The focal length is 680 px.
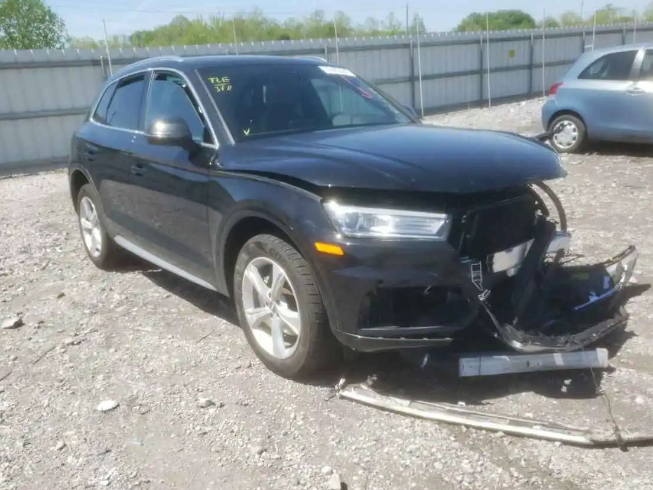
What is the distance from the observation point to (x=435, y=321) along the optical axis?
318 cm

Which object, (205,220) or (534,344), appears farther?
(205,220)

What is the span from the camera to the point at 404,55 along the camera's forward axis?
18.3 metres

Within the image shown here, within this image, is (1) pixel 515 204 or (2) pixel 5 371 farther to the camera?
(2) pixel 5 371

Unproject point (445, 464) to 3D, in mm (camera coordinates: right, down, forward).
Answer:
(520, 960, 2948)

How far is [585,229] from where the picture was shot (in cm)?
638

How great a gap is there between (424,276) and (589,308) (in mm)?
1329

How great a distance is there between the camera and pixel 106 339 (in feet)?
14.9

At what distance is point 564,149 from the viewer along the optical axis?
34.6 ft

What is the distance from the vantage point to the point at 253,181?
11.8ft

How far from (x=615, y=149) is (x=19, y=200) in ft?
29.8

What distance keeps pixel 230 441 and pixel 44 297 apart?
2.91 m

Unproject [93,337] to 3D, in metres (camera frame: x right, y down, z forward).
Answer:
(-1.58, 0.63, 4.61)

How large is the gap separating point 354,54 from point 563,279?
13.9m

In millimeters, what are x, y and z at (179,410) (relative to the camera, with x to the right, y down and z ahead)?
(-771, 867, 3541)

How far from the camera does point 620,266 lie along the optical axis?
13.7 feet

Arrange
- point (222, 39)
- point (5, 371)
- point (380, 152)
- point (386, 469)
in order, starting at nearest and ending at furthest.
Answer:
point (386, 469), point (380, 152), point (5, 371), point (222, 39)

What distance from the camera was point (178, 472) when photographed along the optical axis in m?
3.01

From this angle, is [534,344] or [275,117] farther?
[275,117]

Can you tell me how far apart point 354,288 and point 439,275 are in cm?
40

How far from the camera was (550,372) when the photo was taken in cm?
362

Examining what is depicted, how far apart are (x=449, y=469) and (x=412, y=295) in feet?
2.62

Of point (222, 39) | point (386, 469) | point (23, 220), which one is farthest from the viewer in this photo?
point (222, 39)
